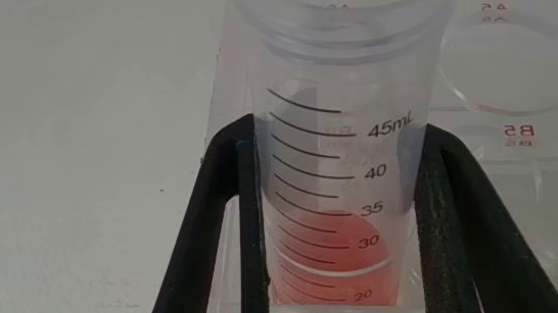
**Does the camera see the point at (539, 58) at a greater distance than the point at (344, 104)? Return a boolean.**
true

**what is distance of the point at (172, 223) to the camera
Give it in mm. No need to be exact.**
211 millimetres

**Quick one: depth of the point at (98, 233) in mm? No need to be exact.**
211 millimetres

